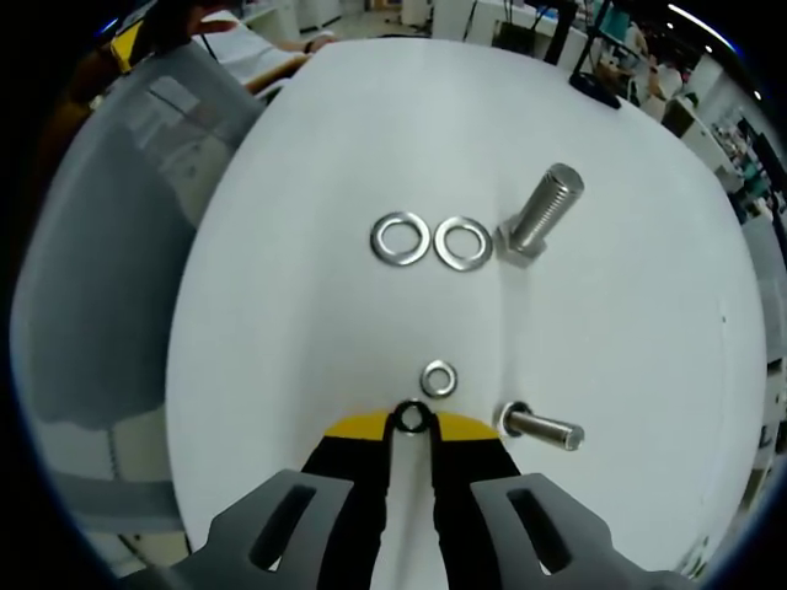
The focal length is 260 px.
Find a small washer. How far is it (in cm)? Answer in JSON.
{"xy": [439, 380], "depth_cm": 12.6}
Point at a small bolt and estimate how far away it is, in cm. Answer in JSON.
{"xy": [540, 428], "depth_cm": 8.2}
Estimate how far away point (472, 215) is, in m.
0.15
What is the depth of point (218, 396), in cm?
12.2
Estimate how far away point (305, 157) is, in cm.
17.4
